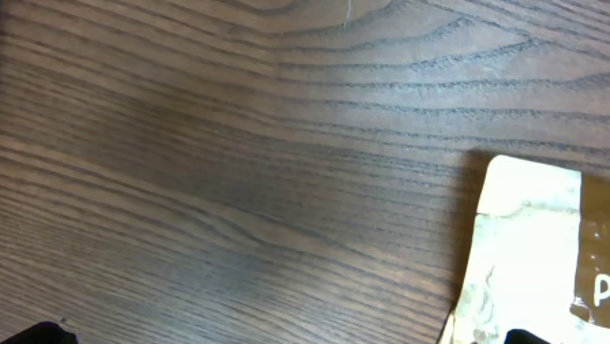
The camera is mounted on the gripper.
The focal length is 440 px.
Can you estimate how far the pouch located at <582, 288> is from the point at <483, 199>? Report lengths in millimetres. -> 55 millimeters
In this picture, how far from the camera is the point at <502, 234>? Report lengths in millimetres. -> 200 millimeters
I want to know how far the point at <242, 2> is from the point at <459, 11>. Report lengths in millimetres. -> 102 millimeters
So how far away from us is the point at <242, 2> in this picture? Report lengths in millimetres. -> 213 millimeters
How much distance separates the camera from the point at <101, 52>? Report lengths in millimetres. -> 218 millimeters
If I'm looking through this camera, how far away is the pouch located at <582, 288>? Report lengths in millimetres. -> 194 millimeters
